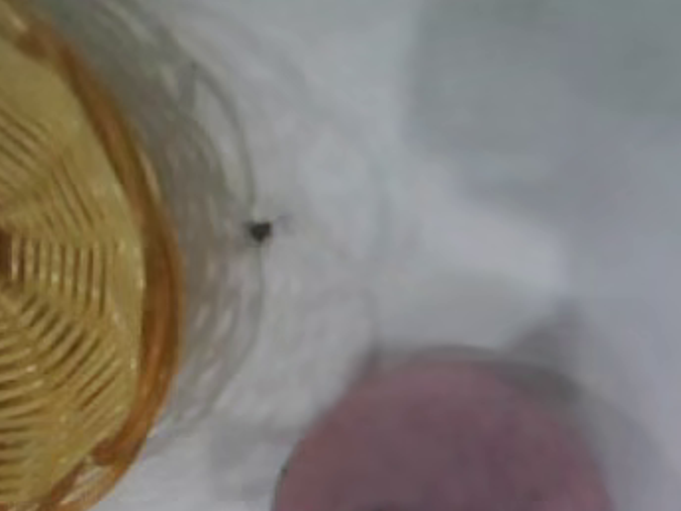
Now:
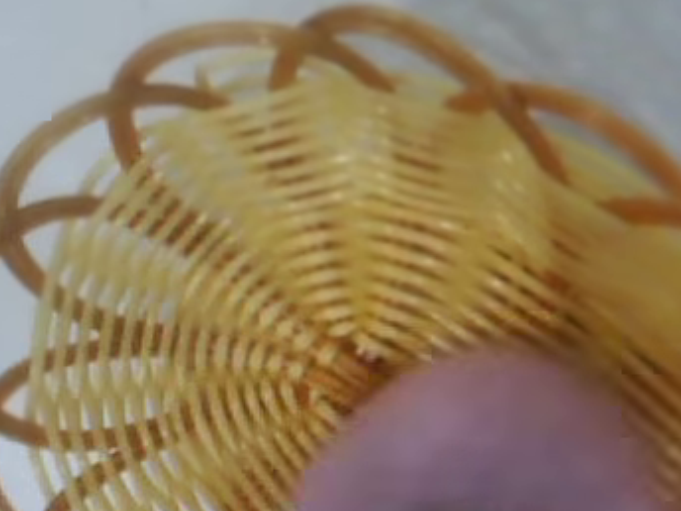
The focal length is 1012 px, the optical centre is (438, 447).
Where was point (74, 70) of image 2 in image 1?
out of view
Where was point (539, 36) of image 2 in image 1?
out of view
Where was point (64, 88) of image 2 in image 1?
out of view
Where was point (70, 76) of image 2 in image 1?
out of view
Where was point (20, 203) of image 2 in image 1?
out of view
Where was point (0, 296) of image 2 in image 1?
out of view
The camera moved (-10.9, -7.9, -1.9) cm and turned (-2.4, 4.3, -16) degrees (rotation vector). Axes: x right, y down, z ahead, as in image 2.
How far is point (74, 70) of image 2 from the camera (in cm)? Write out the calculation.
Same point in image 1: out of view, so can't triangulate
Estimated depth: about 20.8 cm
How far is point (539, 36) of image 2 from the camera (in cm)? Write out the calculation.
Same point in image 1: out of view, so can't triangulate
Estimated depth: about 18.5 cm
